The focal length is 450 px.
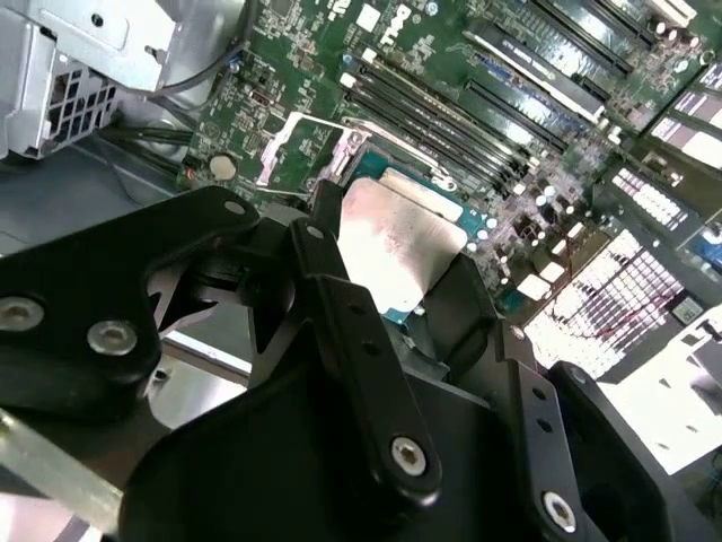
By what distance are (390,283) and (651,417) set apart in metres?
0.504

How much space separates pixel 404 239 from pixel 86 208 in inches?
9.61

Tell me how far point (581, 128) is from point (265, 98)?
230 millimetres

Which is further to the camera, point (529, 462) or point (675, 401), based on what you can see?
point (675, 401)

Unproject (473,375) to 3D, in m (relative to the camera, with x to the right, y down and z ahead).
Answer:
(0.030, 0.028, 0.117)

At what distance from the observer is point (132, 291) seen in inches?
2.87

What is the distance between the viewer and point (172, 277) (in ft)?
0.296

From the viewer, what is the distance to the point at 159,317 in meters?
0.092

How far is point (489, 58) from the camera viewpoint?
0.992 feet

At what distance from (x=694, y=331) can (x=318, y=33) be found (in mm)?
289

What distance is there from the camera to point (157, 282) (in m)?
0.084

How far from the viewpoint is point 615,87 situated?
1.016 feet

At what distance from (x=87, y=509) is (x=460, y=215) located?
0.412 feet

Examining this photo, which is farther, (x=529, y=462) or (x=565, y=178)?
(x=565, y=178)

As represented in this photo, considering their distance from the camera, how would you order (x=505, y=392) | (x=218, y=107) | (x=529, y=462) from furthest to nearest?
1. (x=218, y=107)
2. (x=505, y=392)
3. (x=529, y=462)

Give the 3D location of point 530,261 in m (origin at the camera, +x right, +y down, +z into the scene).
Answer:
(0.145, -0.005, 0.377)

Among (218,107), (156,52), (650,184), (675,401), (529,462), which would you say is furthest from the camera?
(675,401)

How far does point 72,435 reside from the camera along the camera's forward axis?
6.0 centimetres

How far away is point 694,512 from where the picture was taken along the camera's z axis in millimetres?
85

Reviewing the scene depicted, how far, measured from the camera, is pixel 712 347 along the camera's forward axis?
14.55 inches

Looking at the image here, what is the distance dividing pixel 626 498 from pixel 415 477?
56 millimetres

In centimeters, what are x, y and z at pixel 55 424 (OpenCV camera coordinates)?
(-4.2, 2.1, 6.0)

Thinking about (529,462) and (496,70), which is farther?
(496,70)
